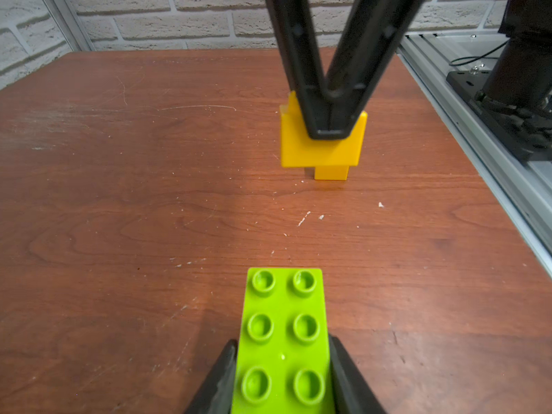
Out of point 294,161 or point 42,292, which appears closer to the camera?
point 294,161

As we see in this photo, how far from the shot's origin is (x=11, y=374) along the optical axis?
142mm

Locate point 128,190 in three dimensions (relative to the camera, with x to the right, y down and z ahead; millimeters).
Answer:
(-142, -15, 231)

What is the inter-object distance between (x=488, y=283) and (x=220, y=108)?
1.084 feet

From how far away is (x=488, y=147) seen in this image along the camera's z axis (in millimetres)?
247

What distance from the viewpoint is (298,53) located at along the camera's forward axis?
7.5cm

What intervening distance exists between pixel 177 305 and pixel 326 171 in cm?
15.9

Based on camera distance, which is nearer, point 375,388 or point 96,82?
point 375,388

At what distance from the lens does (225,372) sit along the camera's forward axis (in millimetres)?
70

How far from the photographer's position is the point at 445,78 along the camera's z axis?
0.354m

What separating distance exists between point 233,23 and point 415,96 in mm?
412

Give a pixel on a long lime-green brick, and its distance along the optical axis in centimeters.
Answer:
(282, 333), 8.6 centimeters

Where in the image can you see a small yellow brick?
[321,153]

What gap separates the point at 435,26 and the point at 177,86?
52.1 centimetres

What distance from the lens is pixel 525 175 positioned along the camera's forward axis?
21.9cm

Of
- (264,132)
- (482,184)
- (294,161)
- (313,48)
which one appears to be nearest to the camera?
(313,48)

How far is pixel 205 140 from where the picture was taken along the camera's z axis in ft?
0.904

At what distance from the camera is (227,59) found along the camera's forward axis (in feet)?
1.489

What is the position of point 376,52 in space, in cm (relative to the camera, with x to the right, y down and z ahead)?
(3.2, -4.6, 7.3)
